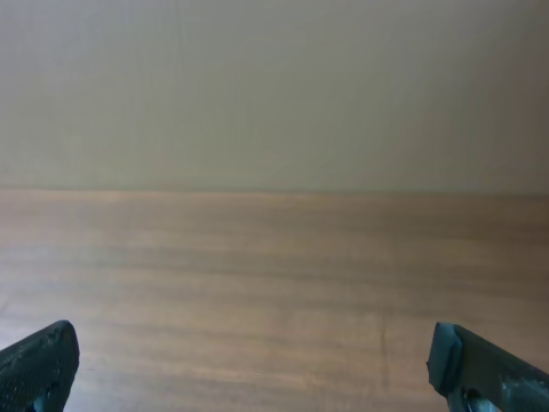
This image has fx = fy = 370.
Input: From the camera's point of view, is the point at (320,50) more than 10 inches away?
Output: Yes.
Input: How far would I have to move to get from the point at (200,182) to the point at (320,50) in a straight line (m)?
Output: 0.310 metres.
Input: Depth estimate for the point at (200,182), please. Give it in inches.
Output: 27.1 inches.
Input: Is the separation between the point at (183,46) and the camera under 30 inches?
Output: Yes.
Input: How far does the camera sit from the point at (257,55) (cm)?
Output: 57.0 centimetres.
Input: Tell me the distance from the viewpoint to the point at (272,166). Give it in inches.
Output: 25.9 inches.
